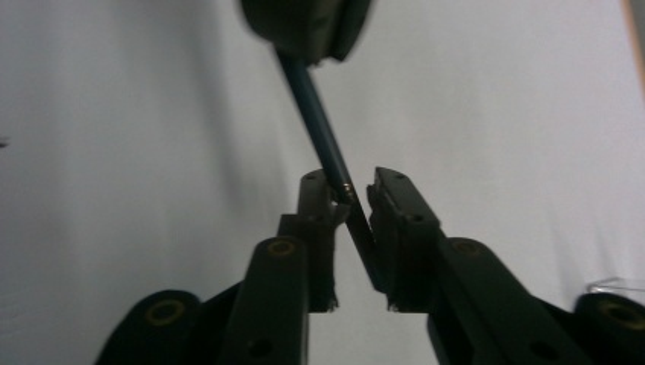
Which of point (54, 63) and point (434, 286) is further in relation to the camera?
point (54, 63)

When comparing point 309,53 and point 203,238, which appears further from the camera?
point 203,238

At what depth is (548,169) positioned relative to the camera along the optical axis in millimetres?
238

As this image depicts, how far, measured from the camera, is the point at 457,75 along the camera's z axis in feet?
0.68

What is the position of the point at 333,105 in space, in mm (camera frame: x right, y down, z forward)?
(6, -36, 158)

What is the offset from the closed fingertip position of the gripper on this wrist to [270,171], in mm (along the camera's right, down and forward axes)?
(-30, -11, 25)

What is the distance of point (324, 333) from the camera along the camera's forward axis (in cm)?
13.7

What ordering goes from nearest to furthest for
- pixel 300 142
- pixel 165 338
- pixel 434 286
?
1. pixel 165 338
2. pixel 434 286
3. pixel 300 142

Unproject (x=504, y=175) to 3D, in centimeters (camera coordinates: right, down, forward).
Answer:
(11.7, -0.4, 21.2)

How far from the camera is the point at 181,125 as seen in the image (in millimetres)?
124

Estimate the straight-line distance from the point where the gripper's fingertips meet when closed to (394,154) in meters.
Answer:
0.07

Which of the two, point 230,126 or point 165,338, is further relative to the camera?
point 230,126

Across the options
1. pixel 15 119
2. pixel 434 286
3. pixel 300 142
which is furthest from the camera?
pixel 300 142

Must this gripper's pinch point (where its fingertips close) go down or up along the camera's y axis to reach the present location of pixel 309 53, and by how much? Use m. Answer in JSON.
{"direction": "up", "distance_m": 0.038}

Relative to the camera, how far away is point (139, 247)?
0.364 ft

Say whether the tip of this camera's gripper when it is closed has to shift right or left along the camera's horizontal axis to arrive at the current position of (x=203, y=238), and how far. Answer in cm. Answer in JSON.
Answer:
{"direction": "left", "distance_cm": 5.2}

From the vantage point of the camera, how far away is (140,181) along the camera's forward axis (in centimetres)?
11.4

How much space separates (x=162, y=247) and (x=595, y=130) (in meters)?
0.35

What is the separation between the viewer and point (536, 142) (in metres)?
0.24

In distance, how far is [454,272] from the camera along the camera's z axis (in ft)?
0.20

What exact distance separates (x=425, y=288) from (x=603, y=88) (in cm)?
35.0

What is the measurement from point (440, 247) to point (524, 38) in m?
0.26

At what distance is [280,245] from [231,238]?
6.2cm

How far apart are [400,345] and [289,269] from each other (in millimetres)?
118

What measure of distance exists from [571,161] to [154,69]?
290 mm

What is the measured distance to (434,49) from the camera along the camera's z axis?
0.20 meters

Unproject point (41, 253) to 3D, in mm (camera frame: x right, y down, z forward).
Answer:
(-84, 21, 99)
